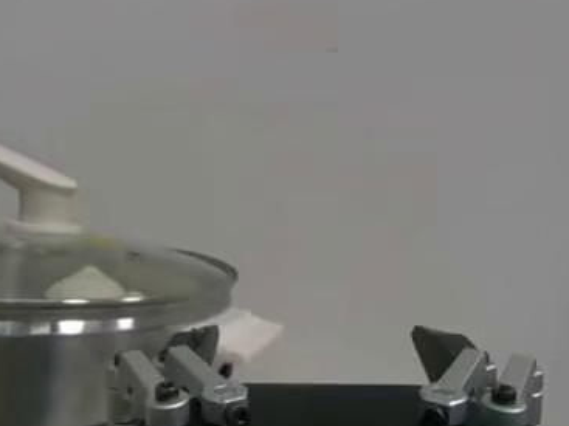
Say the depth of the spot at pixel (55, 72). The spot at pixel (55, 72) sits about 731 millimeters away.
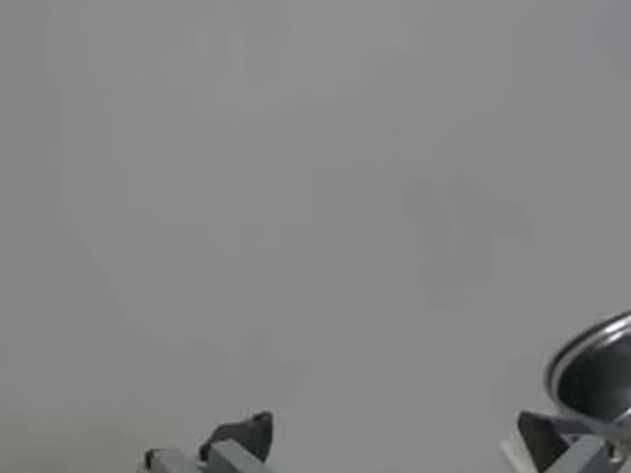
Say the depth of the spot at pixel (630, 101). The spot at pixel (630, 101) sits about 603 millimeters away.
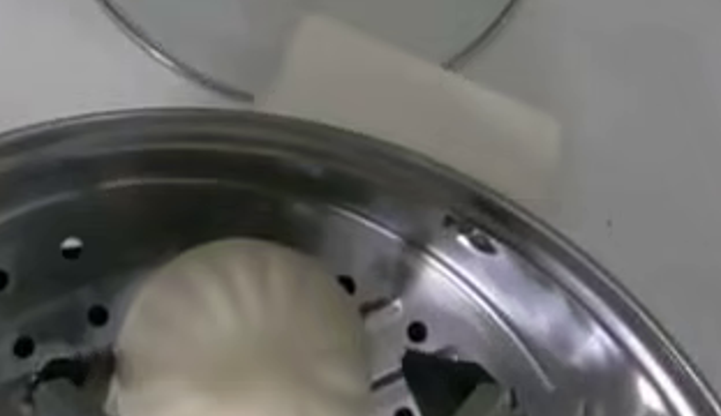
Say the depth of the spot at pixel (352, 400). The spot at pixel (352, 400) sits about 206 millimeters away.
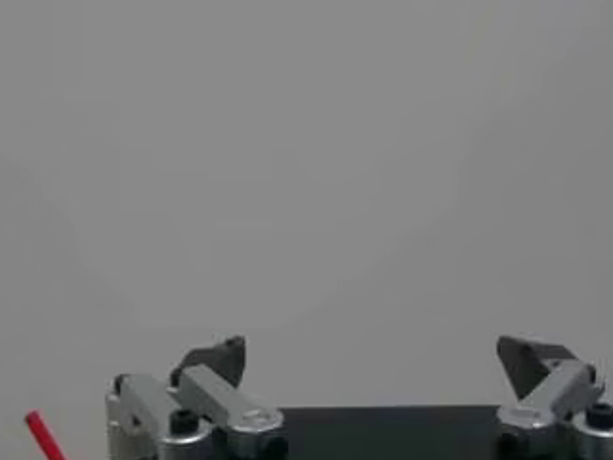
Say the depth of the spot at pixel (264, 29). The spot at pixel (264, 29) sits about 622 millimeters away.
